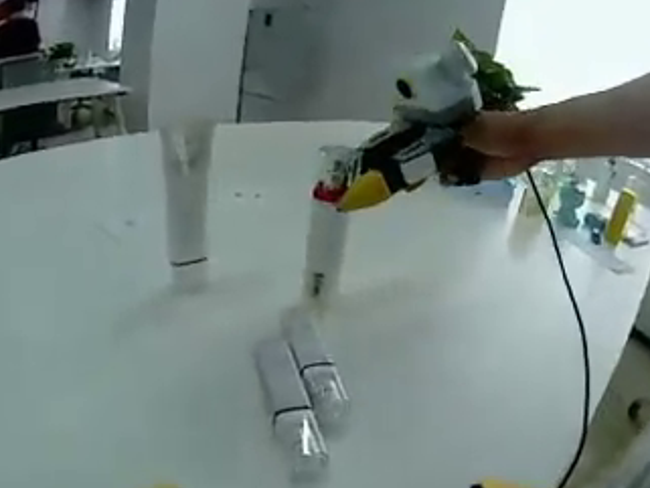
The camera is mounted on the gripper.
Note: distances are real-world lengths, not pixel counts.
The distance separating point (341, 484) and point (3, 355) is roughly 12.6 inches.
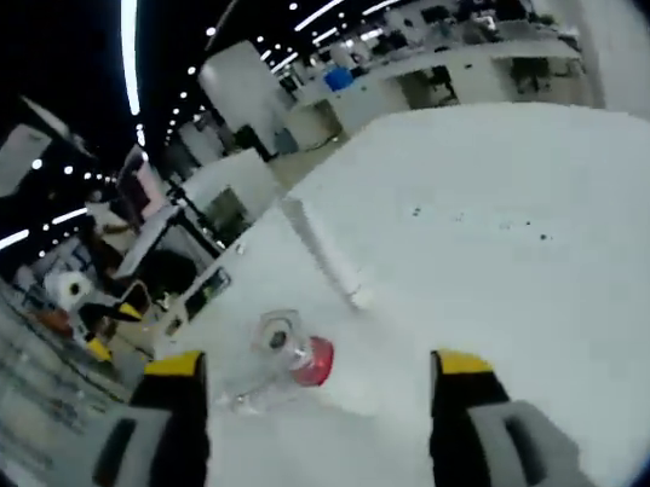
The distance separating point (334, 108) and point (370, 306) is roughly 115.3 inches.
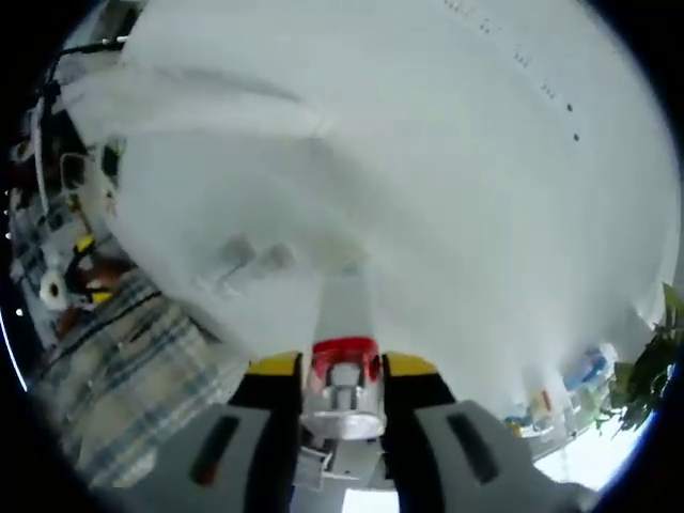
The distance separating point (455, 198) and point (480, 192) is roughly 1.0 inches.
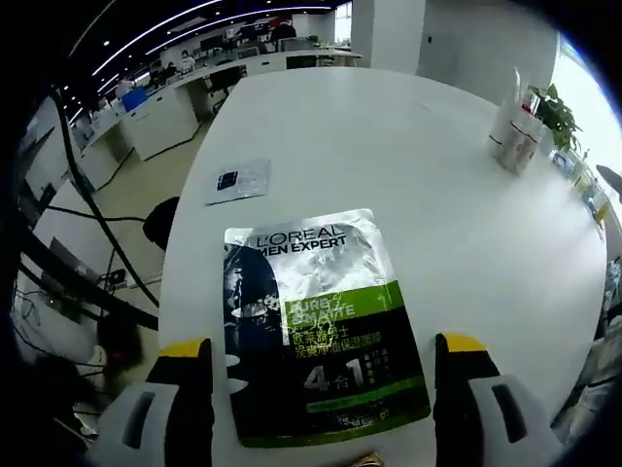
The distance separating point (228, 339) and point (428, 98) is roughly 25.5 inches.
